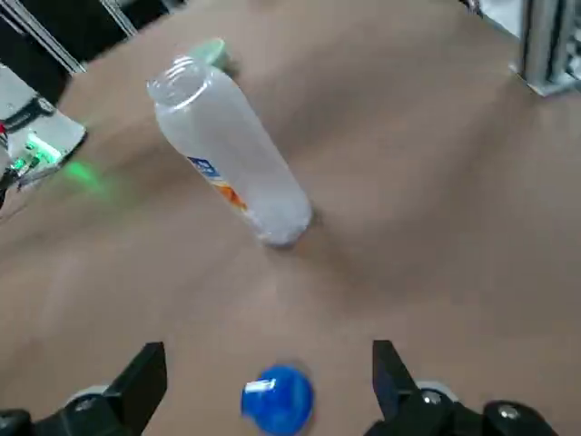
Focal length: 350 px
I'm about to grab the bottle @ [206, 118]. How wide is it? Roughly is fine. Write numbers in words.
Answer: Eight centimetres.
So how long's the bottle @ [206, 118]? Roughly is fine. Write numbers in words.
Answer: Twenty-four centimetres.
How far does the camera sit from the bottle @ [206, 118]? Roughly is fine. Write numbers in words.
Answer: Thirty-three centimetres.
